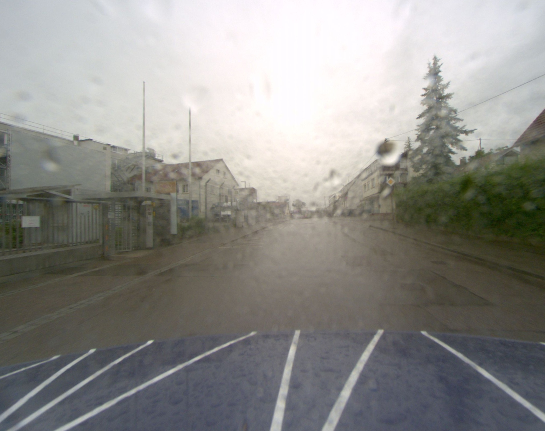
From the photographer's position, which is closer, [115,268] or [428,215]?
[115,268]

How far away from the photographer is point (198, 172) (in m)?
41.5

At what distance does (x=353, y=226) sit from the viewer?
1924cm

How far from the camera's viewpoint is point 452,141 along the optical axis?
1428cm

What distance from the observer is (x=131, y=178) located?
43.4m

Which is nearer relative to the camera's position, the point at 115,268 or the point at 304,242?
the point at 115,268

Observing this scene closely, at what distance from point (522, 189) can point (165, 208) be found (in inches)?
554

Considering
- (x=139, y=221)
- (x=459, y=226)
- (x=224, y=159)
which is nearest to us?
(x=459, y=226)

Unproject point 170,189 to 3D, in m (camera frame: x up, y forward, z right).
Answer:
(1.29, 12.91, -5.03)

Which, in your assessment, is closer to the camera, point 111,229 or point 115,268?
point 115,268

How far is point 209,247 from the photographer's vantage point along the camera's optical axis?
38.1 feet

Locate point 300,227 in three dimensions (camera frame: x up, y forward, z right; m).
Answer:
(-0.99, 21.03, 2.53)

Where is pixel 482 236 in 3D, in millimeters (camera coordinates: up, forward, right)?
(-829, 8618, 8059)

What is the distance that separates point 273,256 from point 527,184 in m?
7.80

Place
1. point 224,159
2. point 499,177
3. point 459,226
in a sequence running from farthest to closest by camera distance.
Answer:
point 224,159, point 459,226, point 499,177

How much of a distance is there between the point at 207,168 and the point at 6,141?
73.5 ft

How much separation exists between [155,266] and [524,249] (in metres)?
11.5

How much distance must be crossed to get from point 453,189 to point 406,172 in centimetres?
2676

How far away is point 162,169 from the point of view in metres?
47.4

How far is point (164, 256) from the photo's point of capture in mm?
10534

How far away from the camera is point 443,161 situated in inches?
573

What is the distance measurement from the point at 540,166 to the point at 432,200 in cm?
642

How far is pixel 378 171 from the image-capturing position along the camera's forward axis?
34.0 m
